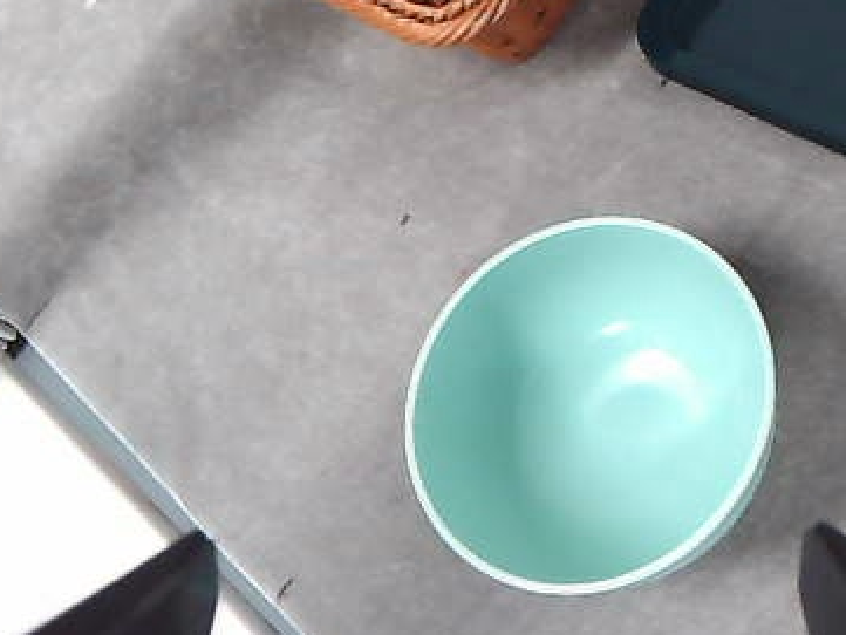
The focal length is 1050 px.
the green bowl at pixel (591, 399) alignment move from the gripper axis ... right by 1 inch, then down by 4 inches
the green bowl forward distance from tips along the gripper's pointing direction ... 9 inches
